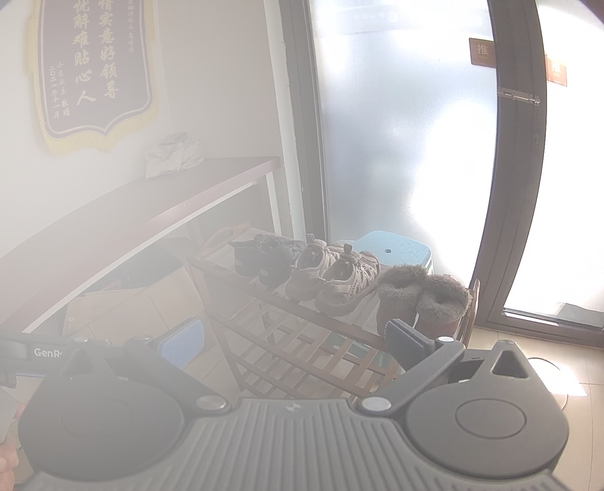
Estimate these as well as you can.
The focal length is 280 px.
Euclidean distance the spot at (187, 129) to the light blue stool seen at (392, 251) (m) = 1.236
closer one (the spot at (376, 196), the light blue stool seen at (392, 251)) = light blue stool seen at (392, 251)
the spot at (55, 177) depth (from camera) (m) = 0.905
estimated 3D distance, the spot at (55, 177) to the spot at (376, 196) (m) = 1.493
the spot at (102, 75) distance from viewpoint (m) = 0.929
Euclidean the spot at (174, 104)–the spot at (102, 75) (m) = 0.483
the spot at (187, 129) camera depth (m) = 1.385
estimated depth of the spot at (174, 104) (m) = 1.337
